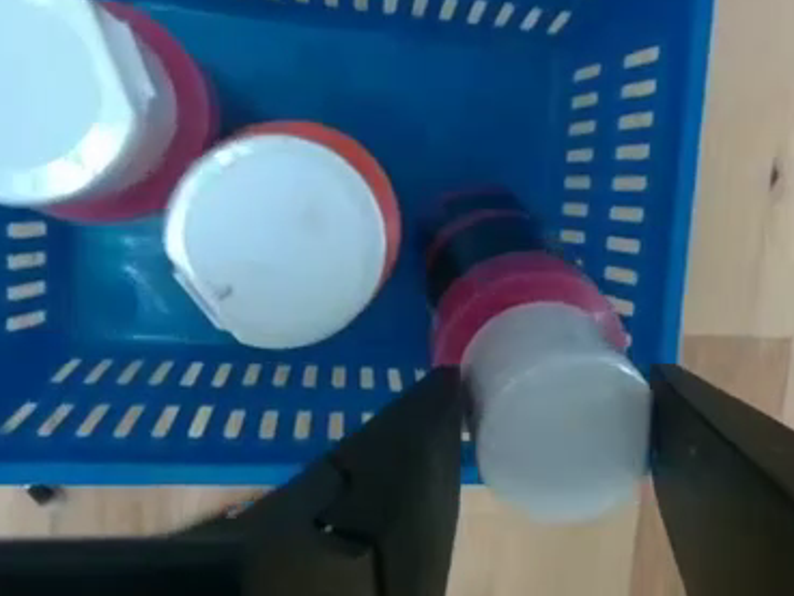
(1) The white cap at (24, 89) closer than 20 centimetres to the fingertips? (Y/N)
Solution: Y
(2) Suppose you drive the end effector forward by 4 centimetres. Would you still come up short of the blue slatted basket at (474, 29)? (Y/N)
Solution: Y
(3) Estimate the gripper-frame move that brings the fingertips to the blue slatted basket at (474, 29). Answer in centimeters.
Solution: 1.7 to the left, 5.4 up, 9.4 forward
